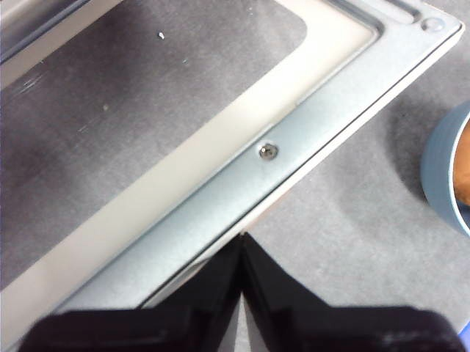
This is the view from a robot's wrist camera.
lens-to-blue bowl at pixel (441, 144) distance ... 0.254m.
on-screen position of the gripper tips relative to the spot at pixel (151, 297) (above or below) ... Above.
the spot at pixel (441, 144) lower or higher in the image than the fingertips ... Higher.
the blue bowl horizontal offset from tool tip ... 0.151m right.
